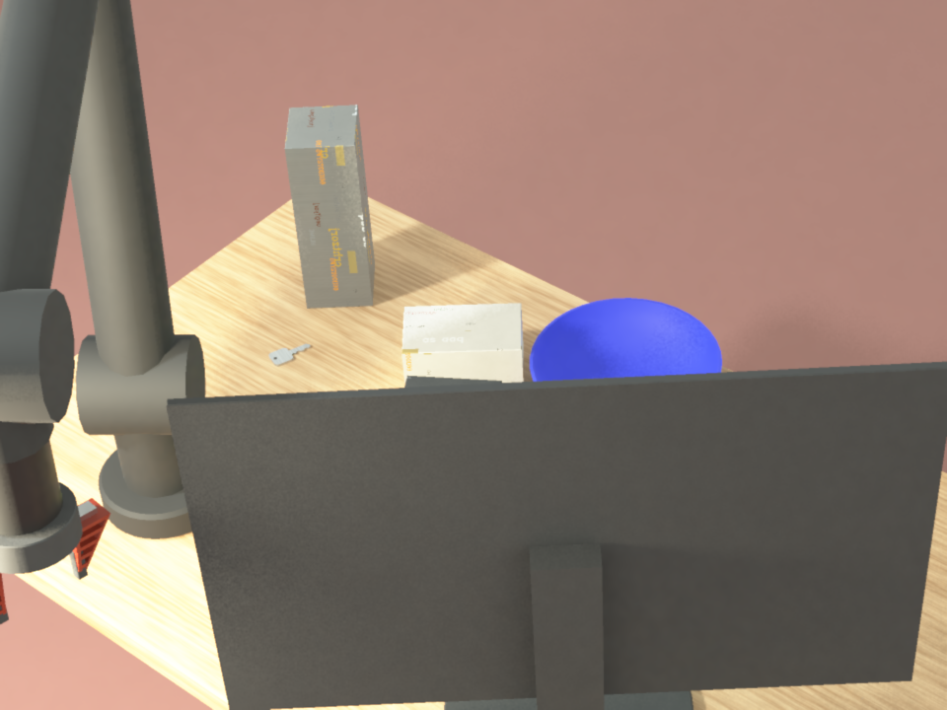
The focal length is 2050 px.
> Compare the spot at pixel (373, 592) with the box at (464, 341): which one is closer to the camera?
The spot at pixel (373, 592), by the look of it.
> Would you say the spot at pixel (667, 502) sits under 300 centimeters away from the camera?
yep
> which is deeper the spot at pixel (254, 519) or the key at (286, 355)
Farther: the key at (286, 355)
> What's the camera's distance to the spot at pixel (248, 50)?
Approximately 380 centimeters.
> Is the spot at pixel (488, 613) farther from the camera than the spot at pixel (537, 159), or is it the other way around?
The spot at pixel (537, 159) is the more distant one.
